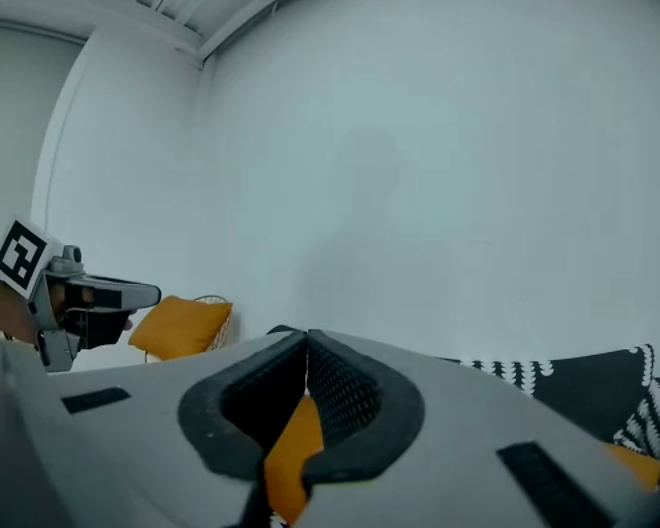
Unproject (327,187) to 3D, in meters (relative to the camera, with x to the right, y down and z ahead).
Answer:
(-0.008, -0.298, 0.746)

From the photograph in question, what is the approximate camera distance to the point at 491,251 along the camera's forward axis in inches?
20.72

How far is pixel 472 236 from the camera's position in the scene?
548mm

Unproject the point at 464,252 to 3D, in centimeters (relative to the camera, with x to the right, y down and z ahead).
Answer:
(41.3, -2.3, 56.5)

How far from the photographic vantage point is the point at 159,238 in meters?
1.05

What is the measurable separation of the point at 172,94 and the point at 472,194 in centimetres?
194.4

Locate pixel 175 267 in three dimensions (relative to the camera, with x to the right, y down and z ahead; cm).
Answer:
(-106.3, 5.9, 117.5)

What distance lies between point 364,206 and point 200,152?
1.26 meters

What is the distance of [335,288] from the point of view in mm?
777

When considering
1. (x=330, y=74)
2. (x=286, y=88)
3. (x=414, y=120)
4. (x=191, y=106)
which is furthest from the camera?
(x=191, y=106)

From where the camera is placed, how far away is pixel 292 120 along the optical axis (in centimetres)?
78.0

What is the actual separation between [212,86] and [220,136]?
0.62 metres

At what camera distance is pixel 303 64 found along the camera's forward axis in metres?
0.71

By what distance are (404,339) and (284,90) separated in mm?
1245

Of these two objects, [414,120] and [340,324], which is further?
[340,324]

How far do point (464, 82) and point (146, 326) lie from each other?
175.9cm

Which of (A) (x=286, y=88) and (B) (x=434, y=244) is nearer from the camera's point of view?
(B) (x=434, y=244)

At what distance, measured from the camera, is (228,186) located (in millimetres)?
1000

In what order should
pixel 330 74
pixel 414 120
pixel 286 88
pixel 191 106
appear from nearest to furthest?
pixel 414 120 → pixel 330 74 → pixel 286 88 → pixel 191 106

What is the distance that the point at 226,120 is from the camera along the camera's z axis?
3.231 feet

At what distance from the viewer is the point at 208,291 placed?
115.7 cm

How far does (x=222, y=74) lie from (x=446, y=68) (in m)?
1.58

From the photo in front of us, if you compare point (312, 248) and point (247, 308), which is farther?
point (247, 308)
